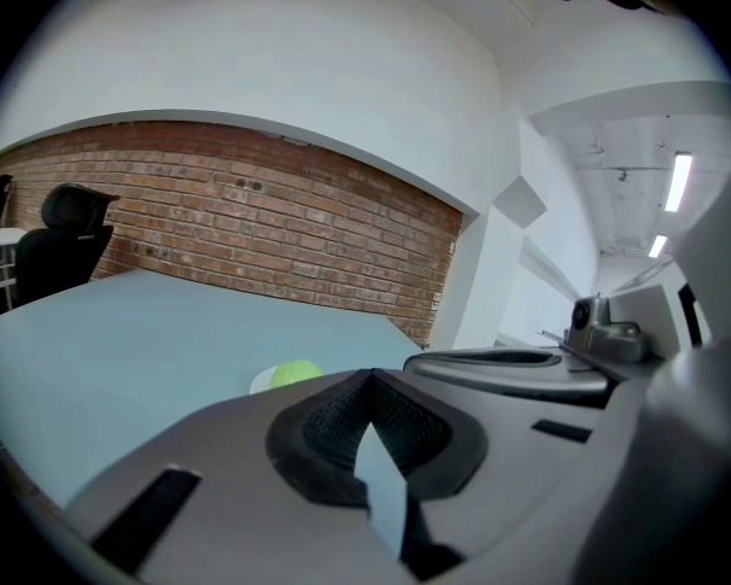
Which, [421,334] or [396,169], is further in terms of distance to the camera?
[421,334]

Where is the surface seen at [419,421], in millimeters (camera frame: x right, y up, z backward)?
(22, -54, -65)

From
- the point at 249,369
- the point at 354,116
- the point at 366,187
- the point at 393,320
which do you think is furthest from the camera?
the point at 393,320

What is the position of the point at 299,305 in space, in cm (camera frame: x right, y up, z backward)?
(-27.0, -5.6, -72.5)

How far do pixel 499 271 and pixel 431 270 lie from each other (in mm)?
411

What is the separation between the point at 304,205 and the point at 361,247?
11.97 inches

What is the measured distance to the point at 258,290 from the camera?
0.699 m

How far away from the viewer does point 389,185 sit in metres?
0.767

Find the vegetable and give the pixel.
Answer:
(296, 373)

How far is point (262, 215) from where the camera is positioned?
63.7cm

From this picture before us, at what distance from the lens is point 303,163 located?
631mm

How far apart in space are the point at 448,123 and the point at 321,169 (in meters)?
0.670

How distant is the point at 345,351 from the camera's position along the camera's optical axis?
484mm

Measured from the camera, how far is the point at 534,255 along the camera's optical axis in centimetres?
115.0

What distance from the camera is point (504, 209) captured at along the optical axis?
2.599 ft

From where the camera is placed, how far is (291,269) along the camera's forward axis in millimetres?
725

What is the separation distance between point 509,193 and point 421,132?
547 millimetres
